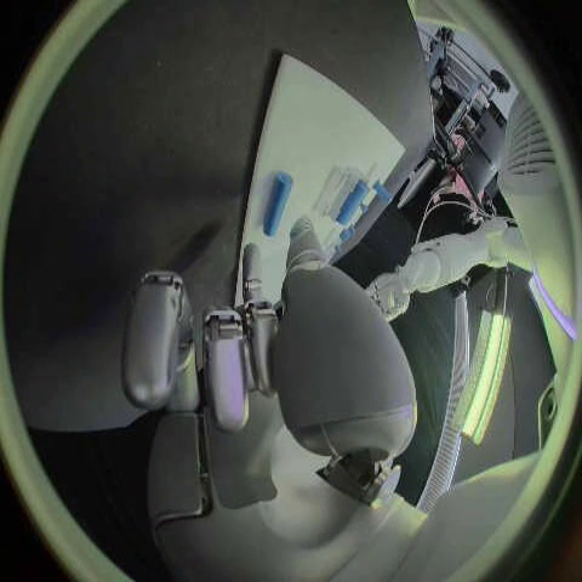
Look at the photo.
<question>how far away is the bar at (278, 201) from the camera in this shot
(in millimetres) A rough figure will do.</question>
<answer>123</answer>
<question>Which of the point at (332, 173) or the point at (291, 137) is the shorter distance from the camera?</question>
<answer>point at (291, 137)</answer>
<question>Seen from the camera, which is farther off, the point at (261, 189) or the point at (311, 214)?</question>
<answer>point at (311, 214)</answer>
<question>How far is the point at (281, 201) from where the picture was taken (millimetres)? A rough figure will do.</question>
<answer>123</answer>
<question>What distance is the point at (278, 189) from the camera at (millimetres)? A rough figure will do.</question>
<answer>117</answer>
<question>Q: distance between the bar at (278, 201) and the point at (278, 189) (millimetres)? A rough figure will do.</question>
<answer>8</answer>
